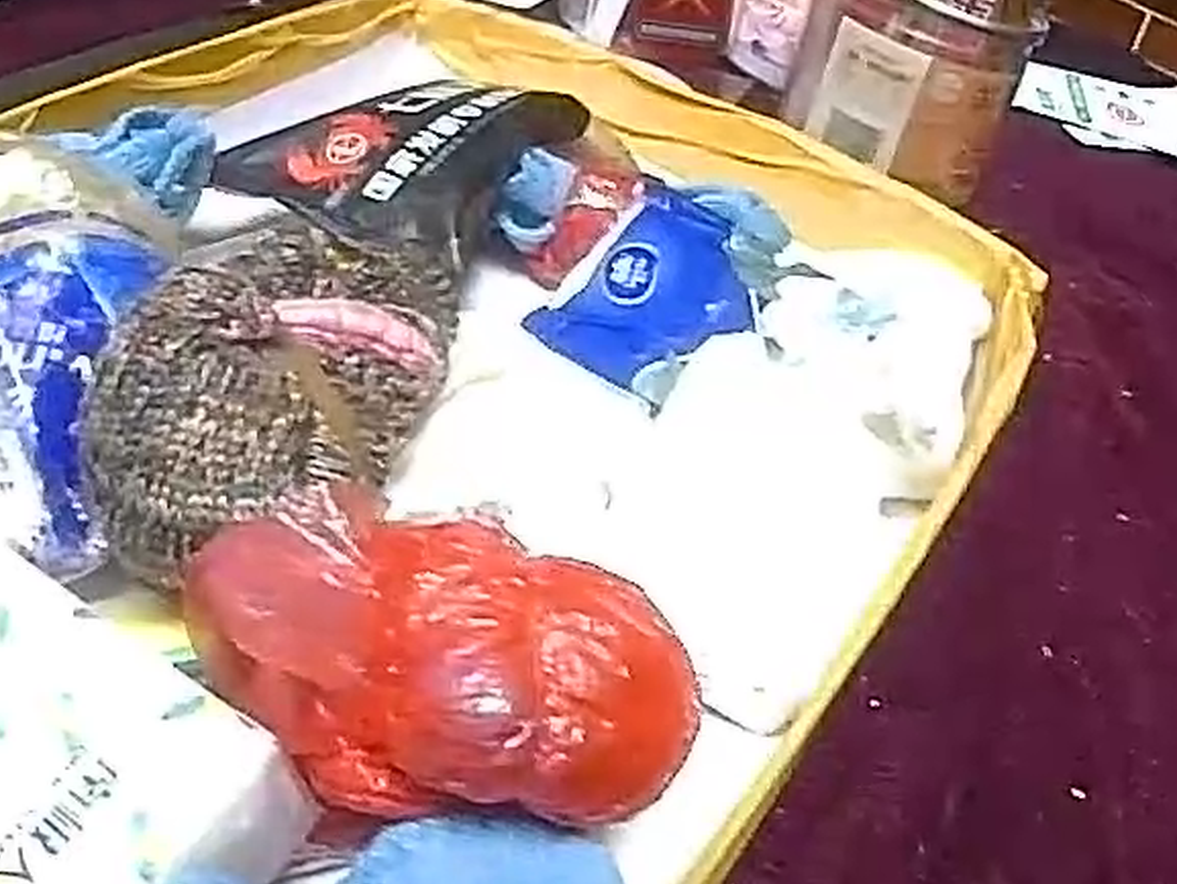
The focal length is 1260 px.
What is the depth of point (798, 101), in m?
0.424
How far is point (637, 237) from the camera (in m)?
0.292
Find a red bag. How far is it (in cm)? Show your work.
Position in the image: (433, 666)
Edge pixels: (187, 613), (697, 727)
Size in pixels = sqrt((697 - 187)**2 + (727 - 613)**2) = 523 px
True size ~ 7.1 cm
Depth = focal length * true size / size in pixels = 1260 * 7.1 / 523 = 17.1 cm
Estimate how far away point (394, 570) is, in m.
0.164
